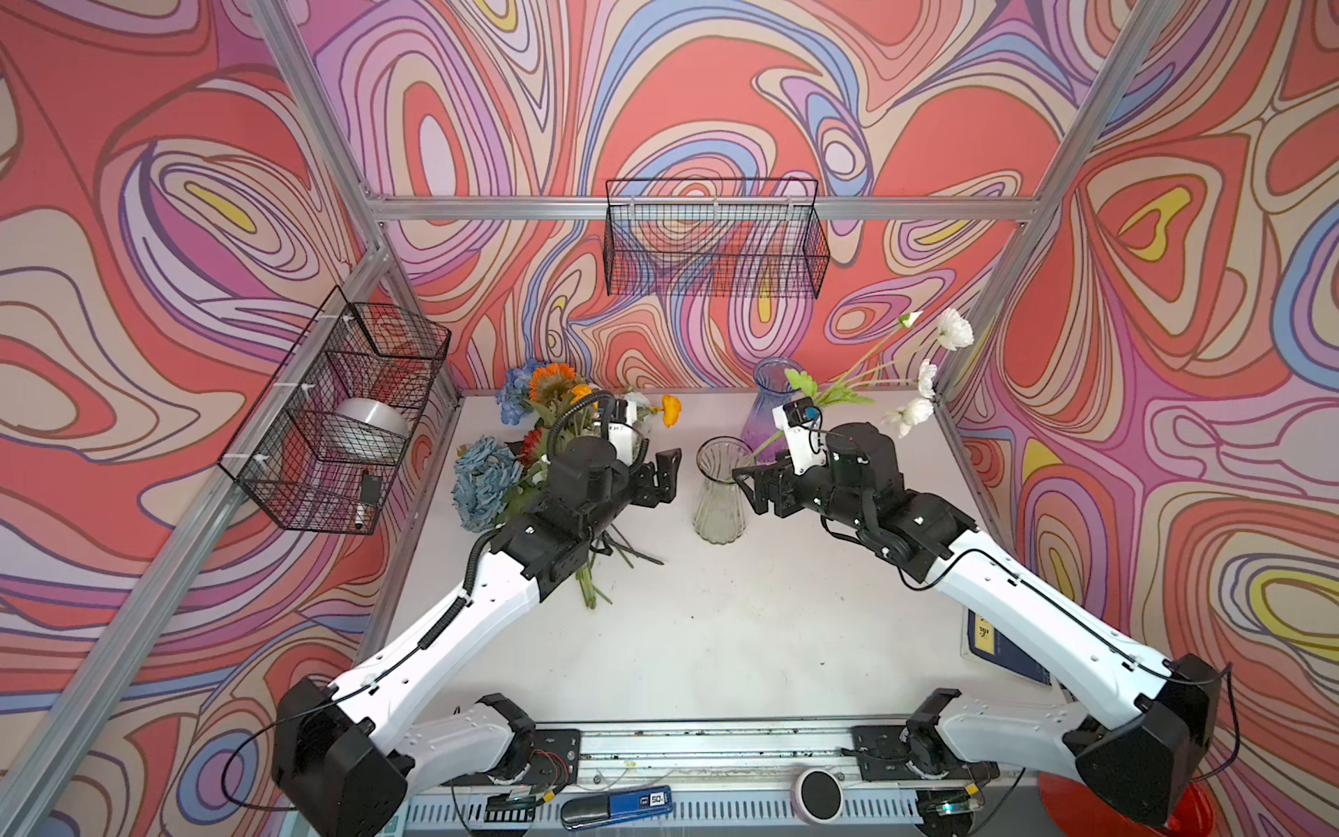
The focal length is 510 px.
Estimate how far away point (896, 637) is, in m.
0.860
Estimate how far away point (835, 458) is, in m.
0.562
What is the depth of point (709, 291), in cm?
109.3
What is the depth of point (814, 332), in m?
1.173
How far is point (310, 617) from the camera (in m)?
0.783
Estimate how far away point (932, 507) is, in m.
0.539
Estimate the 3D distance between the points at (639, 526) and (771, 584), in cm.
27.5
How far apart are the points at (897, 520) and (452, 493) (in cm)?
71.7
